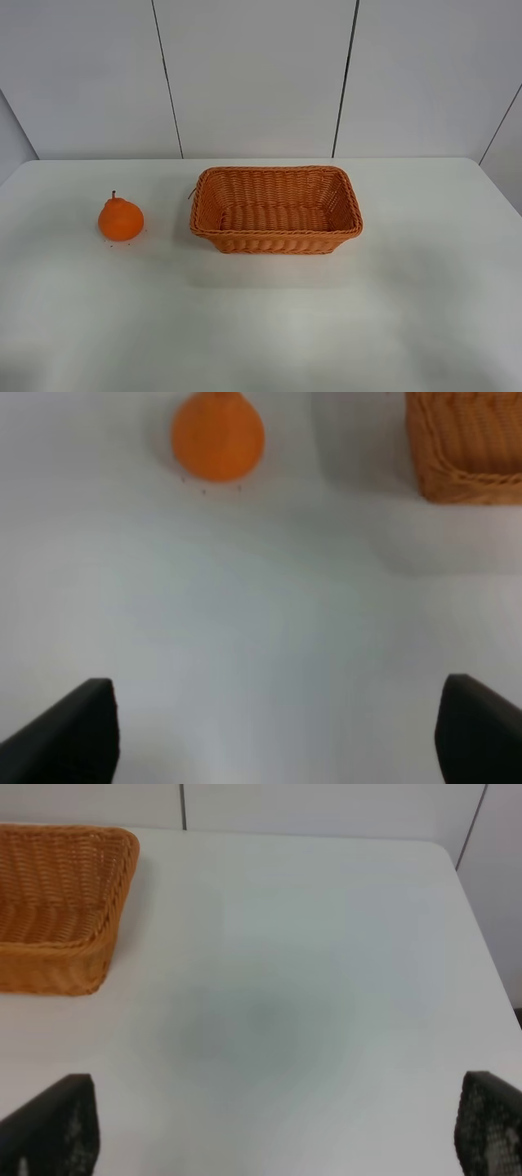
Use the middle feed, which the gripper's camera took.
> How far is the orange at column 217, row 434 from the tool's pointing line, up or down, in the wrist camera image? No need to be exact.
A correction of 61 millimeters up.
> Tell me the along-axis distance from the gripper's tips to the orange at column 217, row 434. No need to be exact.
Roughly 323 millimeters ahead of the tips.
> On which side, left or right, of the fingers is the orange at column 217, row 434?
Left for the orange at column 217, row 434.
